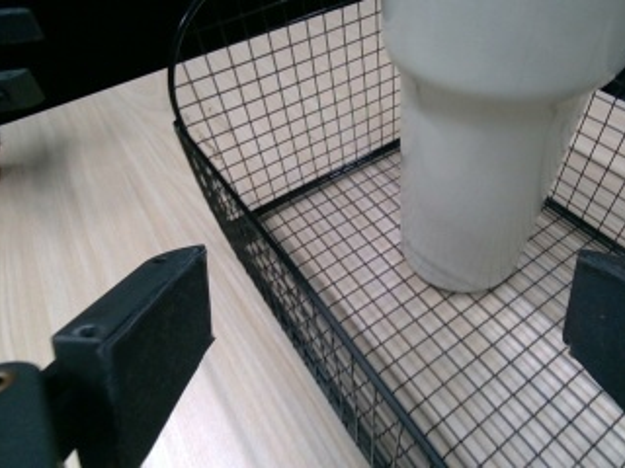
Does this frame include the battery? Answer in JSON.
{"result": false}

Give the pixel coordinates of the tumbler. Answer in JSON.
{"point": [487, 147]}

